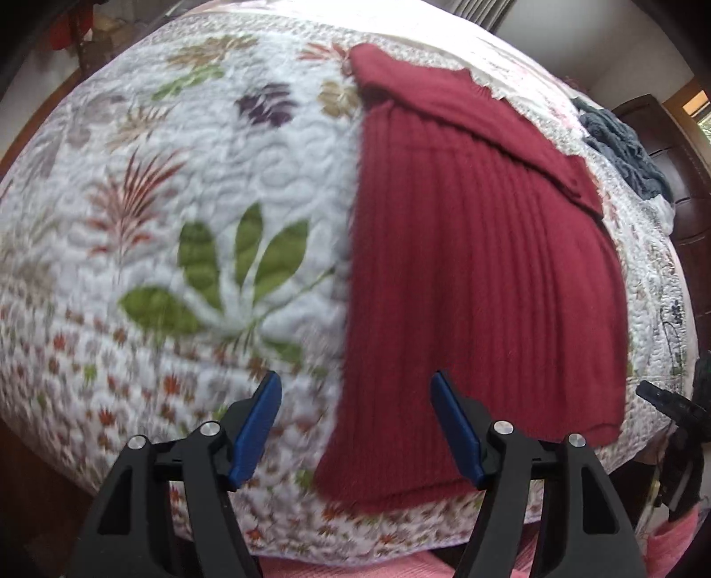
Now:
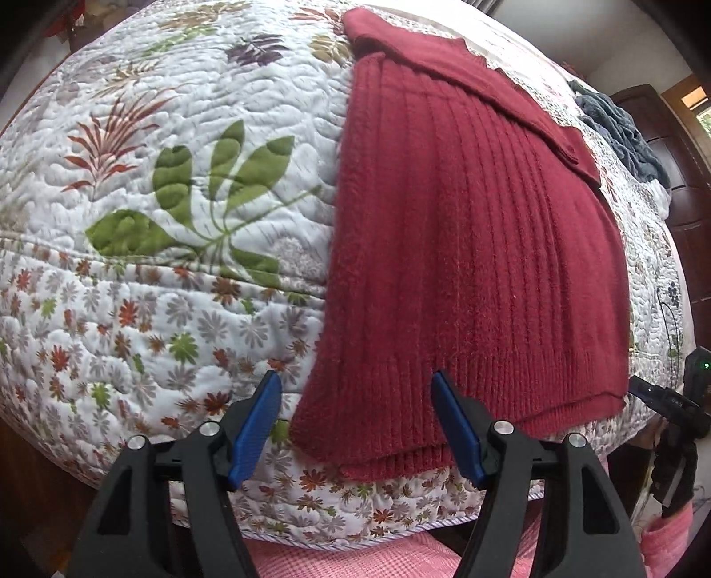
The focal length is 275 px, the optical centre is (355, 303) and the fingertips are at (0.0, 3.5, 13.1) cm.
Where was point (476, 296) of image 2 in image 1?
[474, 358]
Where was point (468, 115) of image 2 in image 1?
[473, 168]
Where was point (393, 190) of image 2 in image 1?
[402, 266]
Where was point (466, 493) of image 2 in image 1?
[461, 520]
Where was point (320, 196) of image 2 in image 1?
[336, 274]
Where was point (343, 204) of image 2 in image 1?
[357, 282]
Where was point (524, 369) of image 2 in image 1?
[517, 419]
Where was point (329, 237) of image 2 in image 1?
[344, 315]
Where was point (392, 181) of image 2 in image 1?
[401, 255]
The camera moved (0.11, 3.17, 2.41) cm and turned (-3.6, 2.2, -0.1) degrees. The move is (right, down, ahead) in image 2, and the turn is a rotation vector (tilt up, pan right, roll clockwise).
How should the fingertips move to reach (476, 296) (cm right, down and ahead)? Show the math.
Match in image 1: (474, 358)
Lens distortion: too large to triangulate
Depth by eye ≈ 15.5 cm
Right of the camera ≈ 7.3 cm
Down from the camera ≈ -0.4 cm
From the fingertips = (right, down, depth) - fingertips = (7.3, -0.4, 15.5) - (0.0, 3.5, 13.1) = (7.3, -3.9, 2.4) cm
Would the fingertips close on that exact spot? no
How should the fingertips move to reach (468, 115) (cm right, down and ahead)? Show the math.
Match in image 1: (473, 168)
Lens distortion: too large to triangulate
Depth by eye ≈ 20.5 cm
Right of the camera ≈ 10.9 cm
Down from the camera ≈ -18.3 cm
From the fingertips = (right, down, depth) - fingertips = (10.9, -18.3, 20.5) - (0.0, 3.5, 13.1) = (10.9, -21.8, 7.4) cm
Would the fingertips close on that exact spot? no
